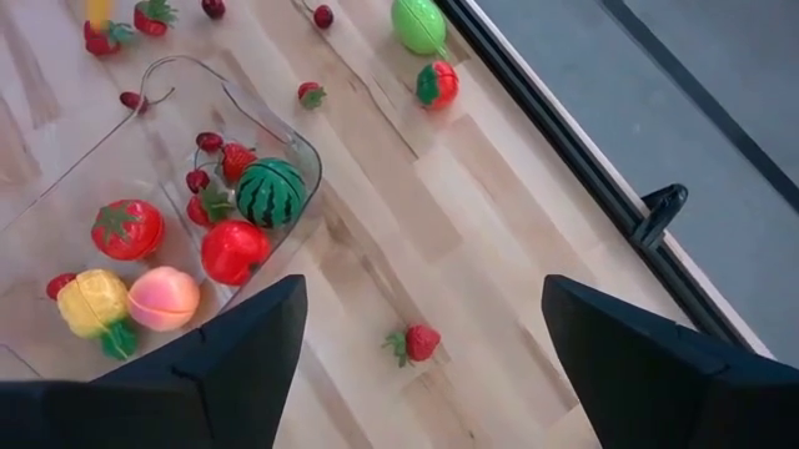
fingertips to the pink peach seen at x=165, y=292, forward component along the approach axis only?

about 19.6 centimetres

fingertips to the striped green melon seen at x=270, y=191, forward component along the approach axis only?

about 23.4 centimetres

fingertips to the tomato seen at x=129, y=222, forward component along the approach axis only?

about 22.0 centimetres

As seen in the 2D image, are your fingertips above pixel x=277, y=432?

yes

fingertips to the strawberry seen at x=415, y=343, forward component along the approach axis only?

about 19.7 centimetres

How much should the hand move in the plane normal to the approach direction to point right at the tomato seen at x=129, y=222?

23.5 centimetres to the left, then 6.3 centimetres down

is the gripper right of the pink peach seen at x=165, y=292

yes

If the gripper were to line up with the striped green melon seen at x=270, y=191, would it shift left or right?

left

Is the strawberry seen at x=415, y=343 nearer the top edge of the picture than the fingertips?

no

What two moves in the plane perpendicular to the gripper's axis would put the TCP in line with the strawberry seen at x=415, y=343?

0.4 centimetres to the right, then 16.6 centimetres down

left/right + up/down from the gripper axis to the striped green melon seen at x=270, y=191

11.8 centimetres to the left, then 4.0 centimetres down

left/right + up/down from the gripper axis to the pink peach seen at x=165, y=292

20.2 centimetres to the left, then 11.6 centimetres down

